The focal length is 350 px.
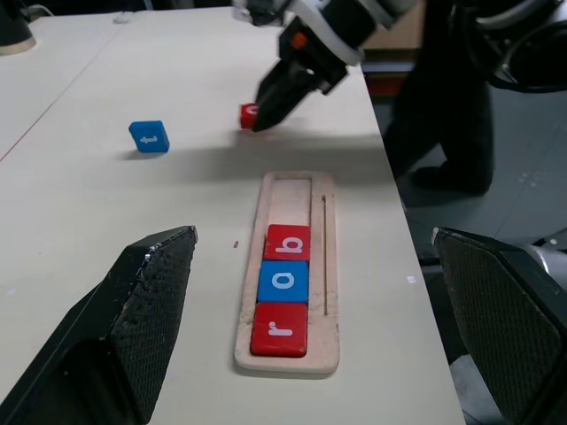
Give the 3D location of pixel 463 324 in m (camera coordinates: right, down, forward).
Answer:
(0.045, 0.027, 0.086)

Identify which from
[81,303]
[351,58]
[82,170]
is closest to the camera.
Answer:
[81,303]

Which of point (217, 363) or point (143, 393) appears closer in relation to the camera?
point (143, 393)

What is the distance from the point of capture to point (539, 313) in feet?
0.202

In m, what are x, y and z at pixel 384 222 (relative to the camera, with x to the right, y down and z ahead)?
(0.079, 0.007, 0.271)

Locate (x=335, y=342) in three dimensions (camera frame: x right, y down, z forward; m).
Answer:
(0.031, 0.075, 0.203)

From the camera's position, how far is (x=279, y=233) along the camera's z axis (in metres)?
0.254

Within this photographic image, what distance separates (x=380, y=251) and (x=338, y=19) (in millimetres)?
175

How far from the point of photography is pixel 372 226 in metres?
0.269

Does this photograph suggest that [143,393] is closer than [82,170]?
Yes

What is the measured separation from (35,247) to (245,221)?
0.163 meters

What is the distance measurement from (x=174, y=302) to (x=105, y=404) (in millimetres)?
28

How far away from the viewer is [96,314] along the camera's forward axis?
0.201 ft

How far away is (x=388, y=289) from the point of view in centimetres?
23.0

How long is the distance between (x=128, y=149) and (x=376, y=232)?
0.255m

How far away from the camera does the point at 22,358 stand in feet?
0.690

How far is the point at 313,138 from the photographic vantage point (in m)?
0.351

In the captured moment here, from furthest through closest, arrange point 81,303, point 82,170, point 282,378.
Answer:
point 82,170 > point 282,378 > point 81,303

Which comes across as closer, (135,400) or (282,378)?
(135,400)

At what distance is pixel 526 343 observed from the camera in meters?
0.065

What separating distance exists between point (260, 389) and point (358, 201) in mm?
162

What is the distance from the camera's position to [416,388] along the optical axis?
0.188m

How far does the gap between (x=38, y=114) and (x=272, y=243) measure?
1.162 ft
